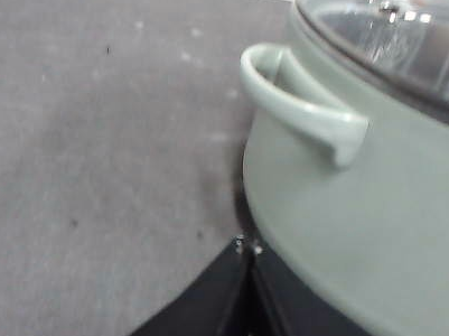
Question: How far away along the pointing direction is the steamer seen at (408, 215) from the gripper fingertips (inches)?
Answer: 3 in

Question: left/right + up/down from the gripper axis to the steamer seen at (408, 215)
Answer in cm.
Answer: 7 cm right, 3 cm down

